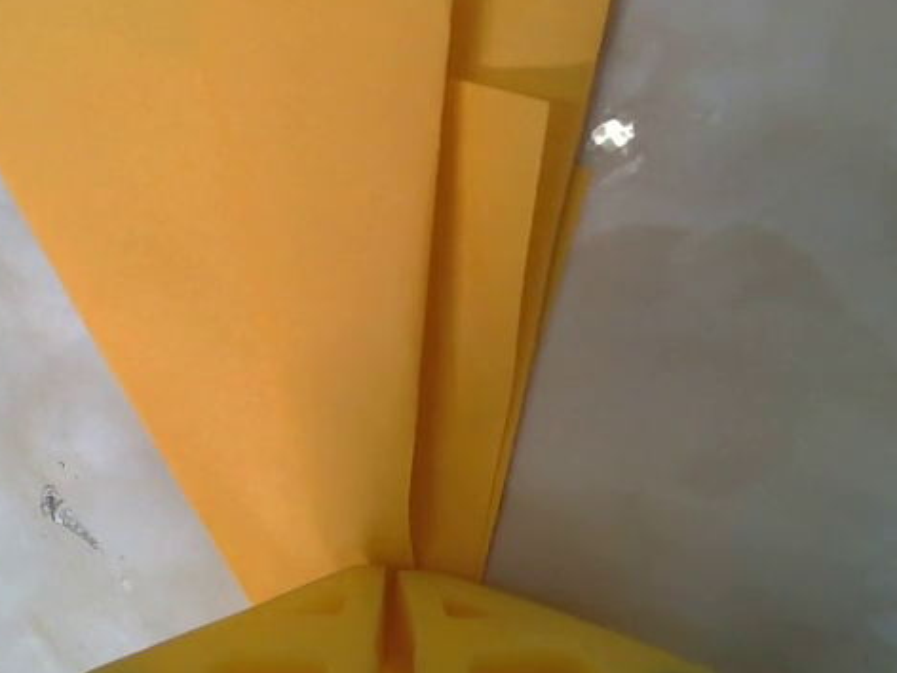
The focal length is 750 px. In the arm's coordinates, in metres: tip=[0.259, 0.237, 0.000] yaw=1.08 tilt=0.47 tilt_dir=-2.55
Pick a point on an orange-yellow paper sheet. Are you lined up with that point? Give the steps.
Orange-yellow paper sheet: pixel (272, 94)
Going straight down, the gripper lands at: (403, 602)
Offset right in the image ≈ -0.012 m
Offset up in the image ≈ 0.061 m
Image right, in the arm's axes = (cos(yaw), sin(yaw)) = (cos(1.08), sin(1.08)) = (0.471, 0.882)
Image up, in the arm's axes = (-sin(yaw), cos(yaw)) = (-0.882, 0.471)
Move = offset right · image right + offset up · image up = -0.012 · (0.471, 0.882) + 0.061 · (-0.882, 0.471) = (-0.059, 0.018) m
Goal = tip + move = (0.259, 0.237) + (-0.059, 0.018) = (0.200, 0.255) m
Length of the move = √((-0.059)² + 0.018²) = 0.062 m
Lined up (within 0.02 m)? 0.062 ≥ 0.02, so no
